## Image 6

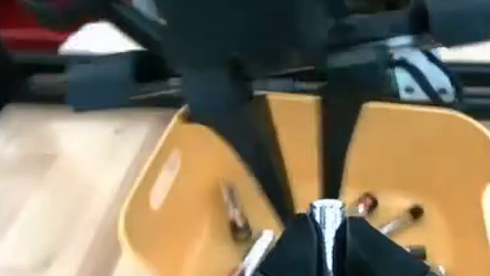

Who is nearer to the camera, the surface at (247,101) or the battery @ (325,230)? Measured from the camera, the closer of the surface at (247,101) and the battery @ (325,230) is the battery @ (325,230).
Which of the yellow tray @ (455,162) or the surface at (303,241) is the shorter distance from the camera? In the comparison between the yellow tray @ (455,162) and the surface at (303,241), the closer to the camera is the surface at (303,241).
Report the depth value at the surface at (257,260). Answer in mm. The surface at (257,260) is at a depth of 266 millimeters.
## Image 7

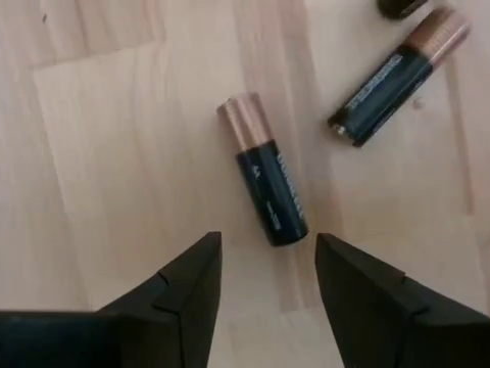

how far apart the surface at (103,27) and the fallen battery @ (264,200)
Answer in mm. The vector from the surface at (103,27) to the fallen battery @ (264,200) has a length of 76 millimeters.
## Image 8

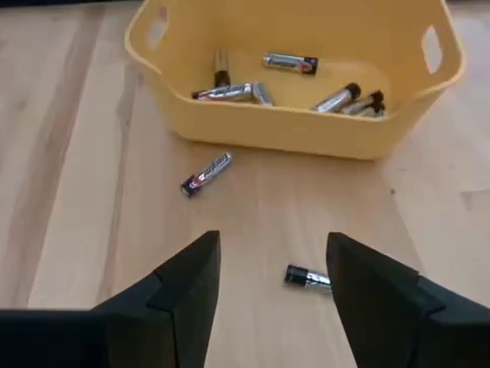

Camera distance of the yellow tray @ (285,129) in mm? The camera is separated from the yellow tray @ (285,129) by 220 millimeters.
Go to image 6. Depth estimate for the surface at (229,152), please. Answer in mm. The surface at (229,152) sits 306 millimeters from the camera.
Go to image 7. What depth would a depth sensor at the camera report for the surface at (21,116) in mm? Looking through the camera, the surface at (21,116) is about 108 millimeters away.
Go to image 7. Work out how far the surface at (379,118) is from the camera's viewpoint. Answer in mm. The surface at (379,118) lies at roughly 101 millimeters from the camera.
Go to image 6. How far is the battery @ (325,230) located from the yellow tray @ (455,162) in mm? A string stretched from the battery @ (325,230) to the yellow tray @ (455,162) would measure 199 millimeters.
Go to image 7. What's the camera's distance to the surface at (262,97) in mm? The surface at (262,97) is at a depth of 109 millimeters.
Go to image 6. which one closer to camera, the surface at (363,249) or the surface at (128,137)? Of the surface at (363,249) and the surface at (128,137), nearest the camera position is the surface at (363,249).
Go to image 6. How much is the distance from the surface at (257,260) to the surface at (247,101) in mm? In the real scene, the surface at (257,260) and the surface at (247,101) are separated by 127 millimeters, point to point.
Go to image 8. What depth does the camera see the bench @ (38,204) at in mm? The bench @ (38,204) lies at roughly 226 millimeters from the camera.
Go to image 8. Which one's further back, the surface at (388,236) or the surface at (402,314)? Of the pair the surface at (388,236) and the surface at (402,314), the one farther out is the surface at (388,236).
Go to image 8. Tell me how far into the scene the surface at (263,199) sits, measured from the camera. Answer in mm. Looking through the camera, the surface at (263,199) is about 226 millimeters away.
